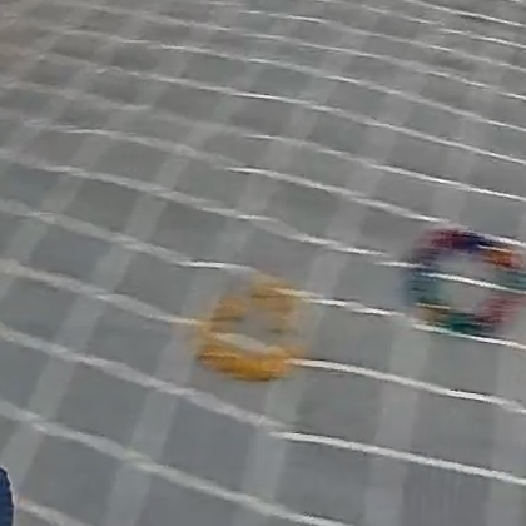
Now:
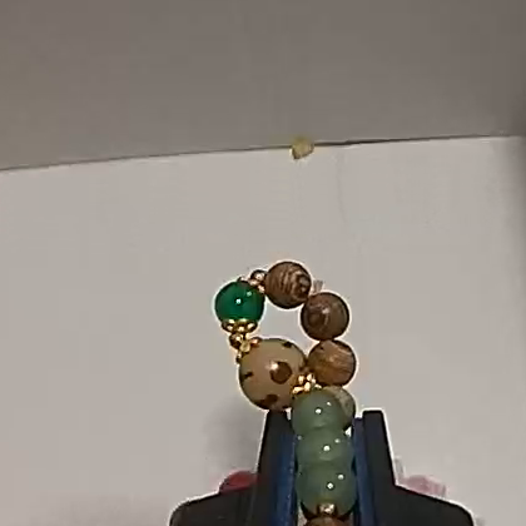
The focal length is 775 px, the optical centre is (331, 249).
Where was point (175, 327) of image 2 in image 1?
out of view
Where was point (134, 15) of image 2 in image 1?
out of view
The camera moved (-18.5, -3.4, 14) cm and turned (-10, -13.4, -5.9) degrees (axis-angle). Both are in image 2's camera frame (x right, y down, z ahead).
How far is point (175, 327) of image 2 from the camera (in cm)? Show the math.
Same point in image 1: out of view, so can't triangulate
Depth ≈ 21.1 cm
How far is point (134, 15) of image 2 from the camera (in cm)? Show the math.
Same point in image 1: out of view, so can't triangulate
Depth ≈ 19.2 cm
